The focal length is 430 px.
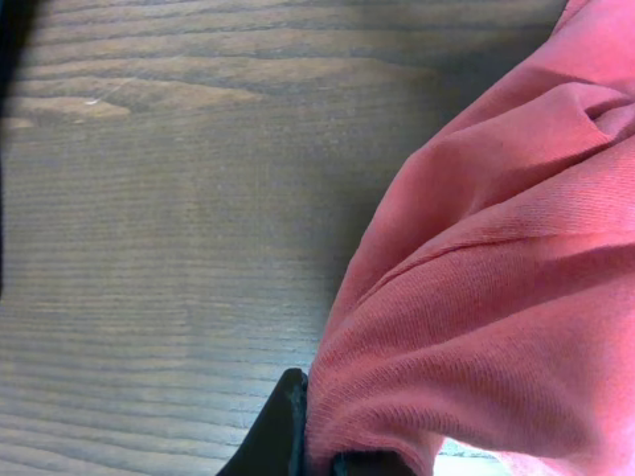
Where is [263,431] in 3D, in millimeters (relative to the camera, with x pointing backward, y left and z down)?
(-65, 8, 29)

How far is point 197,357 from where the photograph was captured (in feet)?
0.658

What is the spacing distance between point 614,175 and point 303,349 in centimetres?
13.4

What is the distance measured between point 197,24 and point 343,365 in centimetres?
21.3

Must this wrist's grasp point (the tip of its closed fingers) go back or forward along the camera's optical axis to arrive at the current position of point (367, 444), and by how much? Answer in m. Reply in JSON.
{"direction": "back", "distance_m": 0.035}

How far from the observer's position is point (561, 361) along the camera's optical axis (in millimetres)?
100

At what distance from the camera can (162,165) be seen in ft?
0.719

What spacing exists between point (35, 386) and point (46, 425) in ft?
0.066

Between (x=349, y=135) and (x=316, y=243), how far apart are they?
54mm

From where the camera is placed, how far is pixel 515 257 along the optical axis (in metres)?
0.106

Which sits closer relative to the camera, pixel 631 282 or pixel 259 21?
pixel 631 282

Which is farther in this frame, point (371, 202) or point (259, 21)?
point (259, 21)

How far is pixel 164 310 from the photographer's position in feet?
0.679

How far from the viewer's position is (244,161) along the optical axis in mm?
211

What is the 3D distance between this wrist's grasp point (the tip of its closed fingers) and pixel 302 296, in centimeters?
10.1

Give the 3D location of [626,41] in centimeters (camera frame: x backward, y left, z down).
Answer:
(-15.7, -11.4, -7.2)

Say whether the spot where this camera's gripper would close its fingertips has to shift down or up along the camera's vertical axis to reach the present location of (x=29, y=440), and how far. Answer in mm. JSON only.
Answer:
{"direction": "down", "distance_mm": 67}

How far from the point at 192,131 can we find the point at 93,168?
0.059 m

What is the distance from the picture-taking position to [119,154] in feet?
0.738

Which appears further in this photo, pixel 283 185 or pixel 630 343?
pixel 283 185

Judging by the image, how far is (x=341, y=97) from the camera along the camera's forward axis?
20.7 cm

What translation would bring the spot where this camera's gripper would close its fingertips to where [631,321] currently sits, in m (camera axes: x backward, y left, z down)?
(-0.019, -0.085, -0.012)

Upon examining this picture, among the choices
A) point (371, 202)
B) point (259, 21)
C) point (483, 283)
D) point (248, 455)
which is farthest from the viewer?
point (259, 21)

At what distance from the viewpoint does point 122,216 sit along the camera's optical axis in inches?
8.63

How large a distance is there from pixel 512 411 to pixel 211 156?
0.577ft

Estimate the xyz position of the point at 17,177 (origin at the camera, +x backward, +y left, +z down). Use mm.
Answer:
(-235, 166, -33)

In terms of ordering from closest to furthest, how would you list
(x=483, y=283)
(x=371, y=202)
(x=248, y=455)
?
1. (x=248, y=455)
2. (x=483, y=283)
3. (x=371, y=202)
